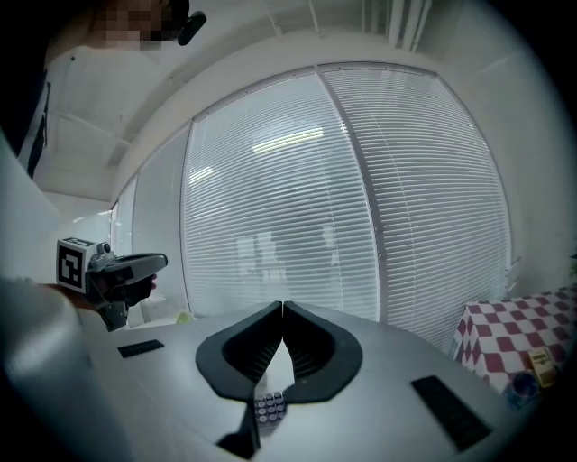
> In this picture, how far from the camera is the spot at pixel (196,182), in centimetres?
around 73.0 centimetres
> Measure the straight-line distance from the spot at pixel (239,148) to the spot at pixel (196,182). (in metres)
around 0.345 metres
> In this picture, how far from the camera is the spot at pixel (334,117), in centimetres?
around 53.4 centimetres
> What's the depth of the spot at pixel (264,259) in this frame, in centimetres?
around 59.7 centimetres
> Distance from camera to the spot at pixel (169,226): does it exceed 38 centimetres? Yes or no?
yes
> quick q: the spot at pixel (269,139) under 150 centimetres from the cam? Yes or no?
yes
